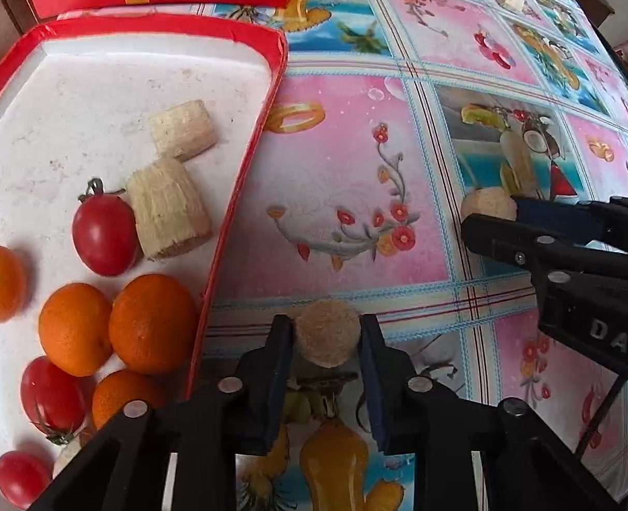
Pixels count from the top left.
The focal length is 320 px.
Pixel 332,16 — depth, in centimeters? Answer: 18.7
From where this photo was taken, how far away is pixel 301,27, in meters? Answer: 0.178
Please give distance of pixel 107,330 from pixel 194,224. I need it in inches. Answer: 2.0
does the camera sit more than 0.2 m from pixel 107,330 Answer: No.
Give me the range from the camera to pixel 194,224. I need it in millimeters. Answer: 109
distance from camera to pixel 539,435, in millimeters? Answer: 52
